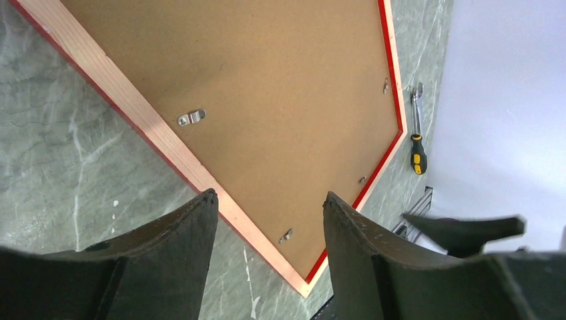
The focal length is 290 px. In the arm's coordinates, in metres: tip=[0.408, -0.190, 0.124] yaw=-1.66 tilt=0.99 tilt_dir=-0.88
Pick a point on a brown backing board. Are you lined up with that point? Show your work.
Brown backing board: at (271, 63)
Going straight down, the gripper lands at: (182, 162)
Gap right in the image ≈ 0.095 m
Gap up in the image ≈ 0.075 m
Image right, in the arm's axes = (cos(yaw), sin(yaw)) = (cos(-1.66), sin(-1.66)) = (-0.089, -0.996)
Image up, in the arm's axes = (-sin(yaw), cos(yaw)) = (0.996, -0.089)
Move = gap right × image right + gap up × image up = 0.095 × (-0.089, -0.996) + 0.075 × (0.996, -0.089) = (0.066, -0.101) m
Target = tip + move = (0.408, -0.190) + (0.066, -0.101) = (0.474, -0.291) m
Distance to move = √(0.066² + (-0.101)²) = 0.121 m
Lined up (within 0.02 m)? 0.121 ≥ 0.02, so no
